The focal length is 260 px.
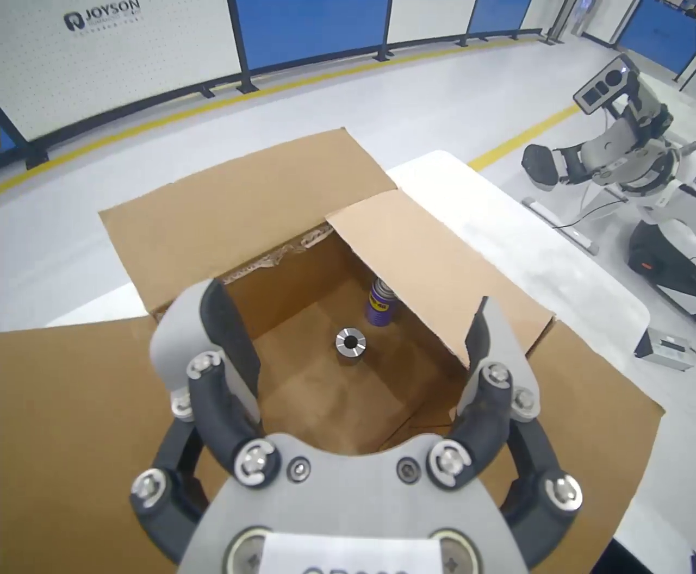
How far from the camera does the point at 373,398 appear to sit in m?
0.350

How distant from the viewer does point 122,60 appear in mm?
1407

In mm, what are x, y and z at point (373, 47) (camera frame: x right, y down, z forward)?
(172, -2273, 2348)

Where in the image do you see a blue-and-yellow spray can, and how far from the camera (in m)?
(381, 304), 0.333 m

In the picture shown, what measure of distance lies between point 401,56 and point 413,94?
0.895 metres

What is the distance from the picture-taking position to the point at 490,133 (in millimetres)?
1915

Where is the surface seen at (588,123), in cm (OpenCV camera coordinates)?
(216.5, -152.1, 222.2)

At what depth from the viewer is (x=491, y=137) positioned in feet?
6.185

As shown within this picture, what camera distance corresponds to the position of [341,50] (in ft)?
7.207

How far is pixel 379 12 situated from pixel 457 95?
3.334ft

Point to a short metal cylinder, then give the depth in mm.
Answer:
[350,343], 343 mm

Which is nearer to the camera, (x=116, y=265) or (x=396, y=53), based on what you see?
(x=116, y=265)

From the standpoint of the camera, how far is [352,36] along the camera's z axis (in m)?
2.152

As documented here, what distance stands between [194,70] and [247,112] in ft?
1.445

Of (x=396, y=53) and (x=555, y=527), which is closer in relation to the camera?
(x=555, y=527)

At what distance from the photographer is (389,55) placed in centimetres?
249.6

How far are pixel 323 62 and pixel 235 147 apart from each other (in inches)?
57.92

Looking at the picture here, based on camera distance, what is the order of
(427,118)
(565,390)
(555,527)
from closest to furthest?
(555,527) → (565,390) → (427,118)

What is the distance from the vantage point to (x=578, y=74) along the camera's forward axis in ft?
9.672
